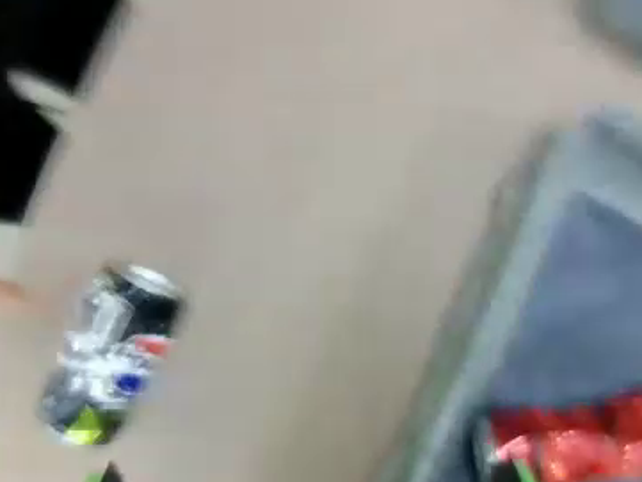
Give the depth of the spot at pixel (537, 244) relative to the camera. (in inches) 15.1
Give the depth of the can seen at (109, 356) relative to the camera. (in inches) 14.2
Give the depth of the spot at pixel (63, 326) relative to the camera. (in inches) 15.8
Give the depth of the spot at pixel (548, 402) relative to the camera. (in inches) 14.8
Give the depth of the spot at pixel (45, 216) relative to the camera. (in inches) 16.1
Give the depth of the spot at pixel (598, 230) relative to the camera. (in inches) 15.1
